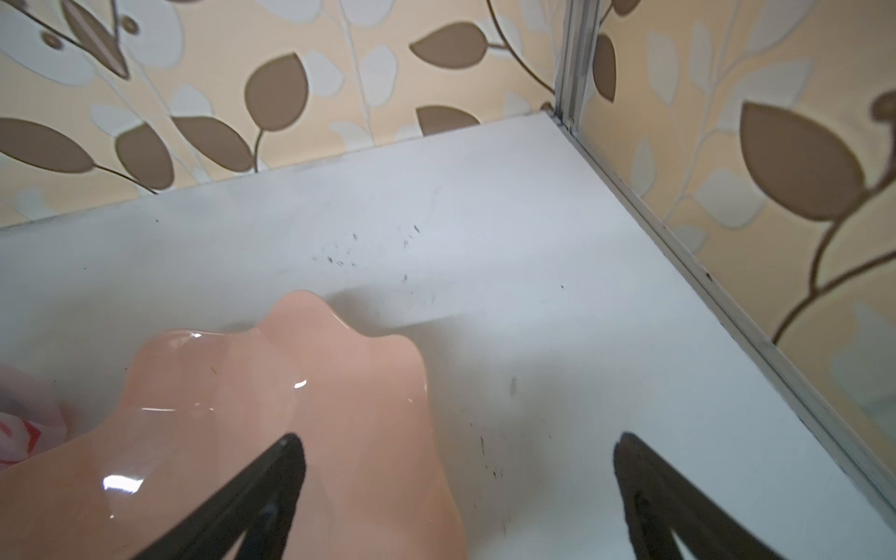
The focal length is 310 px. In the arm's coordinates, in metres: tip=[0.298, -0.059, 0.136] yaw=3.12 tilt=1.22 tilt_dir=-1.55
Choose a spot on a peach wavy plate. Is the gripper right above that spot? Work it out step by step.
Peach wavy plate: at (290, 388)
Going straight down, the gripper lands at: (479, 522)
Error right in the picture ≈ -0.144 m
Error up in the picture ≈ 0.079 m
Picture right, in the arm's axes = (cos(yaw), sin(yaw)) = (cos(3.12), sin(3.12)) = (-1.000, 0.022)
Picture up, in the arm's axes = (-sin(yaw), cos(yaw)) = (-0.022, -1.000)
Move = error right · picture right + error up · picture up = -0.144 · (-1.000, 0.022) + 0.079 · (-0.022, -1.000) = (0.142, -0.082) m
New position = tip + move = (0.298, -0.059) + (0.142, -0.082) = (0.440, -0.141) m
Distance to move = √(0.142² + (-0.082)²) = 0.164 m
Lined up (within 0.02 m)? 0.164 ≥ 0.02, so no
